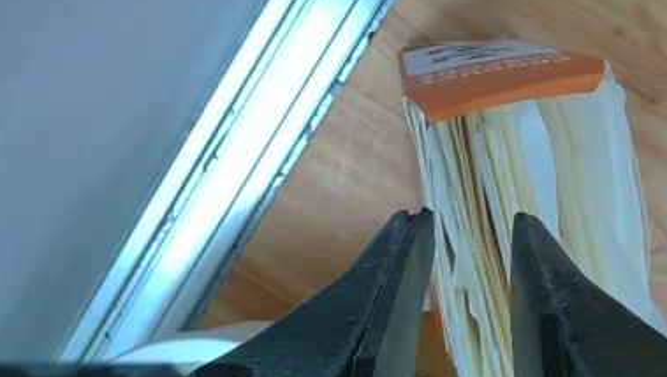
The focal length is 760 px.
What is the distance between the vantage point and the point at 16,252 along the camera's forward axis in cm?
27.8

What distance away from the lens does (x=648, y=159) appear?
12.23 inches

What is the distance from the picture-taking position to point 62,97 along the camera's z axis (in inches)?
9.17

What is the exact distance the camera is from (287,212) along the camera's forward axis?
0.344 m

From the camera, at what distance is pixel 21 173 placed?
24.1 cm

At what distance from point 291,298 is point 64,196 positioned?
0.109 metres

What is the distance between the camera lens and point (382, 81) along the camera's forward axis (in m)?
0.324

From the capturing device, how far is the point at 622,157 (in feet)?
0.605

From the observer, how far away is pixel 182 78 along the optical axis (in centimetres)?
32.4

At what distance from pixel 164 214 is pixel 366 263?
29.6 centimetres

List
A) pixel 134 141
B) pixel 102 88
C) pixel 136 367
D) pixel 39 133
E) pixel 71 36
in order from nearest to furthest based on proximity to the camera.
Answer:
pixel 136 367
pixel 71 36
pixel 39 133
pixel 102 88
pixel 134 141

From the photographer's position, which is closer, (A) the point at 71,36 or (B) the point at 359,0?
(A) the point at 71,36

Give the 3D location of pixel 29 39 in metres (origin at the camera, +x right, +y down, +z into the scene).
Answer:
(-0.072, -0.036, 0.195)

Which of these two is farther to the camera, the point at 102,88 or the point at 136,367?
the point at 102,88

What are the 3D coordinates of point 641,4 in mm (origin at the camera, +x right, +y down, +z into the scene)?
(128, -77, 298)

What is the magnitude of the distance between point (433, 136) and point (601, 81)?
0.143ft

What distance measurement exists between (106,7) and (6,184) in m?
0.060

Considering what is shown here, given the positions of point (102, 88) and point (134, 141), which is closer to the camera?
point (102, 88)

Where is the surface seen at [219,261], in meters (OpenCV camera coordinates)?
(-0.051, 0.033, 0.371)

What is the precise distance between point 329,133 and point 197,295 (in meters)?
0.103

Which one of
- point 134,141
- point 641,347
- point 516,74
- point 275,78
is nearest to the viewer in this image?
point 641,347

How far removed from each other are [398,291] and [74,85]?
0.526 feet

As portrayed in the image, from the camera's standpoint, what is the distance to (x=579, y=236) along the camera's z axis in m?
0.185
